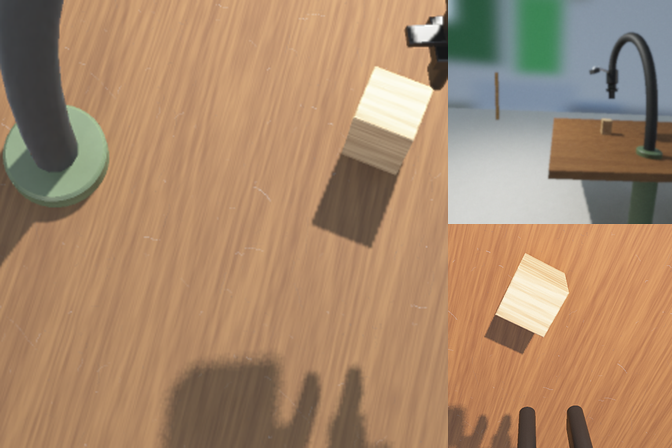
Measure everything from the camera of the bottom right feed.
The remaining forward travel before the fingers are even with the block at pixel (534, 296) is 11.0 centimetres.
